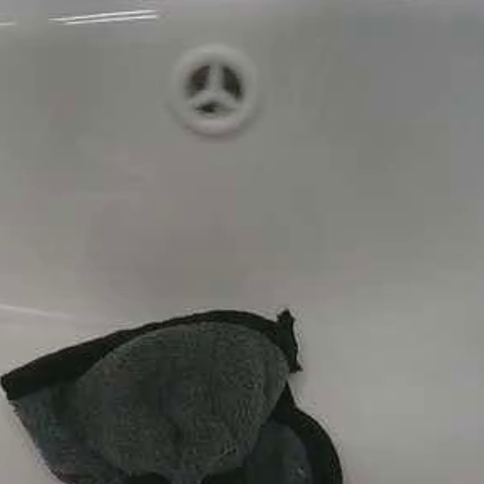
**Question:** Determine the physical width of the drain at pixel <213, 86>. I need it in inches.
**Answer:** 1.0

